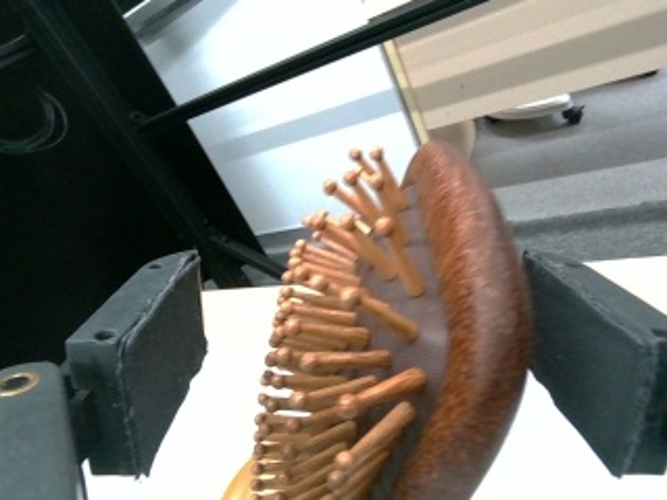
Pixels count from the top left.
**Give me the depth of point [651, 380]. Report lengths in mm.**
About 66 millimetres from the camera.

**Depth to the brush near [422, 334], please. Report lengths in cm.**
That's 6.4 centimetres.

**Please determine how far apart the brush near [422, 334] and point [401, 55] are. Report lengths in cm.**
approx 129.2 centimetres

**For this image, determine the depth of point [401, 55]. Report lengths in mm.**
1226 millimetres.

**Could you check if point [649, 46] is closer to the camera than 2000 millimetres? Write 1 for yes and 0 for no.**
1

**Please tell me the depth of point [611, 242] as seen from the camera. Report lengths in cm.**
Roughly 115.1 centimetres from the viewpoint.

